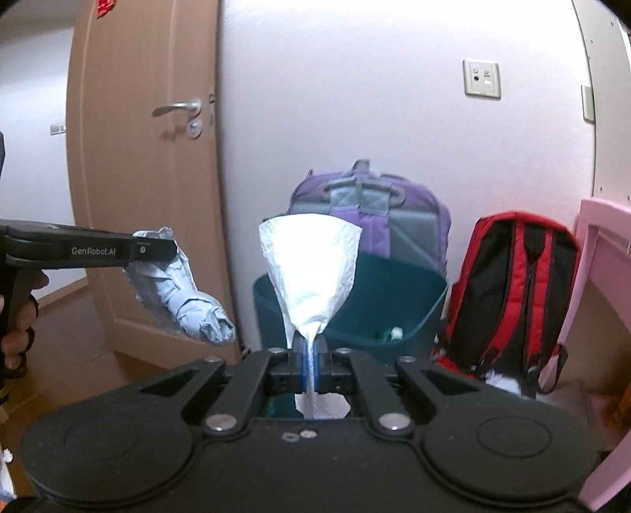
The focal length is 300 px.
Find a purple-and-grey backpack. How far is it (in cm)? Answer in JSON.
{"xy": [368, 220], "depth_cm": 48.3}
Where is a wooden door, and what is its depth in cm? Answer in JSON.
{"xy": [145, 177], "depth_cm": 81.1}
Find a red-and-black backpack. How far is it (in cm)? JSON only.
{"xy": [512, 292], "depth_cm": 48.9}
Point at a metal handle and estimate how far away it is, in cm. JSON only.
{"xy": [177, 107], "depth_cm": 65.5}
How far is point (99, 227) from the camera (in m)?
0.940
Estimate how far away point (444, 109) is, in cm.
52.5
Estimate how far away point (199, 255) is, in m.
0.867
